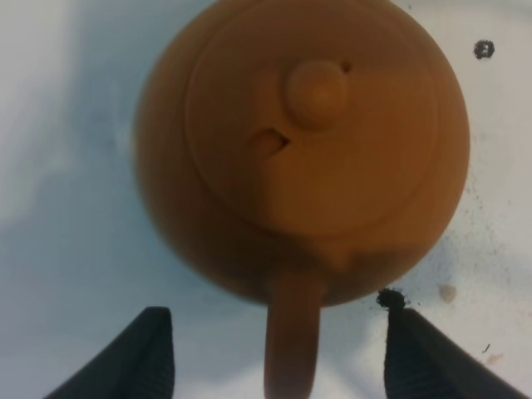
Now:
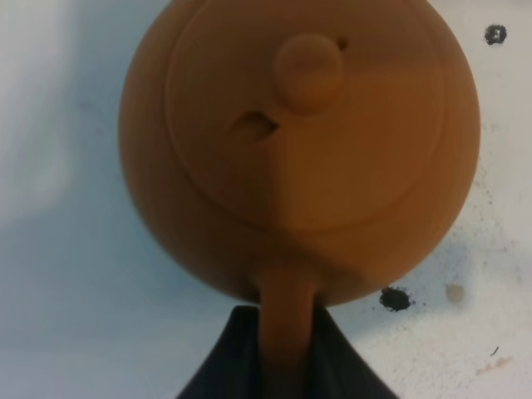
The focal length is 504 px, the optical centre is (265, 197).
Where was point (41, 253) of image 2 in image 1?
[58, 257]
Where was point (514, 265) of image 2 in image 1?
[503, 267]
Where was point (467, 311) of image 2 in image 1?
[460, 310]
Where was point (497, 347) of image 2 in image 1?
[488, 344]
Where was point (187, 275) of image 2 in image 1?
[195, 277]
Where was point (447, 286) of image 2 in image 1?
[440, 286]
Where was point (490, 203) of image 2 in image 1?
[481, 208]
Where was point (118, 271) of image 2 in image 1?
[130, 273]
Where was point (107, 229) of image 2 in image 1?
[119, 234]
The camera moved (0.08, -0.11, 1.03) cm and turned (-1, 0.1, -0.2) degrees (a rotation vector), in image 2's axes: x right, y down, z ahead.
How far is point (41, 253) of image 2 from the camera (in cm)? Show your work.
In image 1: (58, 257)
Lens distortion: small
Without the rotation = (58, 257) rotated by (1, -0.1, 0.2) degrees = (57, 247)
Disparity in x = 57 - 41 = 16 px
Pixels from centre = 57 - 265 = -208 px
Depth = (focal length · move right - pixels from centre · move ahead) / disparity = (504 · 0.08 - (-208) · 1.03) / 16 = (40.32 - (-214.24)) / 16 = 254.56 / 16 = 15.9 cm
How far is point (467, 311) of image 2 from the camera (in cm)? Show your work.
In image 1: (460, 310)
Lens distortion: small
Without the rotation = (460, 310) rotated by (1, -0.1, 0.2) degrees = (458, 301)
Disparity in y = 301 - 311 = -10 px
Pixels from centre = 301 - 197 = 104 px
Depth = (focal length · move down - pixels from centre · move ahead) / disparity = (504 · (-0.11) - 104 · 1.03) / (-10) = (-55.44 - 107.12) / (-10) = -162.56 / (-10) = 16.3 cm
